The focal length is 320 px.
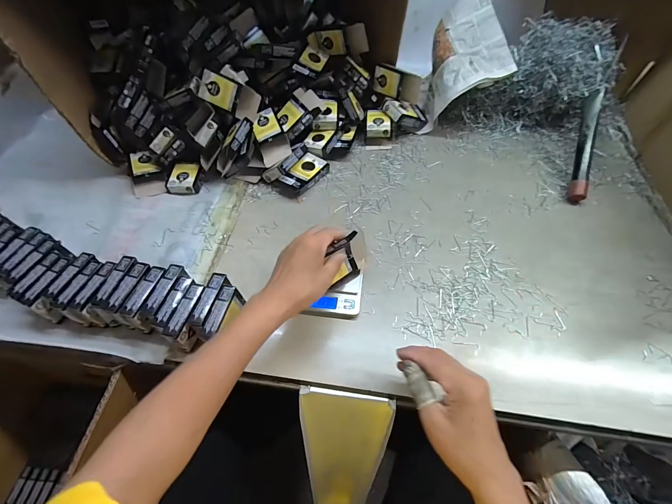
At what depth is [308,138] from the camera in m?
0.615

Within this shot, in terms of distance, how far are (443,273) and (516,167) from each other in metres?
0.304

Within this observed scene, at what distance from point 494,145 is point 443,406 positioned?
559 millimetres

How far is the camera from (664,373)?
0.391 meters

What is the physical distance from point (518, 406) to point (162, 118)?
71.4 centimetres

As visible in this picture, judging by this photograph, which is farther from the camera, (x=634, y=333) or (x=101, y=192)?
(x=101, y=192)

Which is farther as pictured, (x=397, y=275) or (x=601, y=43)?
(x=601, y=43)

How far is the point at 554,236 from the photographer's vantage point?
0.512 metres

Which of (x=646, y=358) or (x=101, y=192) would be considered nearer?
(x=646, y=358)

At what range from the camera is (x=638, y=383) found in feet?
1.263

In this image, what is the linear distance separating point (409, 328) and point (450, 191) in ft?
0.926

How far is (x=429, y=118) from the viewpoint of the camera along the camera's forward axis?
0.672m

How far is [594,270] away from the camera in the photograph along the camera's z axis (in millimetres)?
476

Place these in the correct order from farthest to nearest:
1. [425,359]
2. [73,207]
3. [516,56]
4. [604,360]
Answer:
[516,56] > [73,207] > [604,360] > [425,359]

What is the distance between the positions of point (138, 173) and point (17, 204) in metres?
0.216

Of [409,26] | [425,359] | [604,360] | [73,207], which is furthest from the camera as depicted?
[409,26]

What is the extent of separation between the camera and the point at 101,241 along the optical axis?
20.03 inches

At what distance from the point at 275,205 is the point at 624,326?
1.801ft

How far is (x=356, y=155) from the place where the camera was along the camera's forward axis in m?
0.645

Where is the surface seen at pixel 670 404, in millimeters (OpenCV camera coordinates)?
(393, 179, 372)

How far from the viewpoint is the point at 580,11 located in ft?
2.182

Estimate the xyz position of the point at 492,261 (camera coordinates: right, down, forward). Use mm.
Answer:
(240, 15, 486)

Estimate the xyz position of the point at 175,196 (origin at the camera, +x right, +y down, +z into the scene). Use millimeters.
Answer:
(-289, -99, 572)
